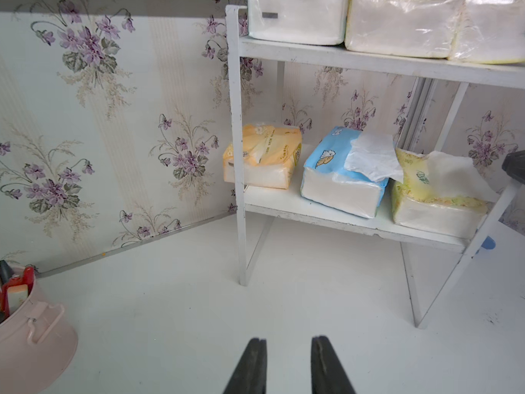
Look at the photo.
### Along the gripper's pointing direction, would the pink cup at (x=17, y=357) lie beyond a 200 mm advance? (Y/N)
N

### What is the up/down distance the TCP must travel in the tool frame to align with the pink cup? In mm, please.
Target offset 172 mm down.

